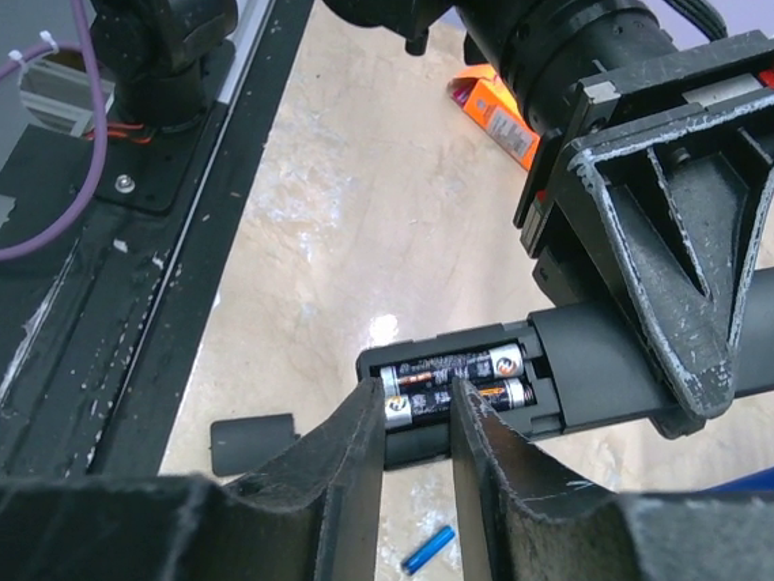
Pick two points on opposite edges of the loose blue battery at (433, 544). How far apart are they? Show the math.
Actual size ~ 4.5 cm
Edge pixels: (403, 572), (452, 528)
Size in the image = sqrt((452 - 403)**2 + (572 - 528)**2) = 66 px
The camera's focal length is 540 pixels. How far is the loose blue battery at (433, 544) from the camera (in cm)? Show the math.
Depth = focal length * actual size / size in the image = 540 * 4.5 / 66 = 36.8 cm
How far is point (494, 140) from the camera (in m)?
0.559
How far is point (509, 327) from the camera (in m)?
0.160
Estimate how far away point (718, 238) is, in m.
0.165
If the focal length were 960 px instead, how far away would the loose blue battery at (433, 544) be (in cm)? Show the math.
Depth = focal length * actual size / size in the image = 960 * 4.5 / 66 = 65.5 cm
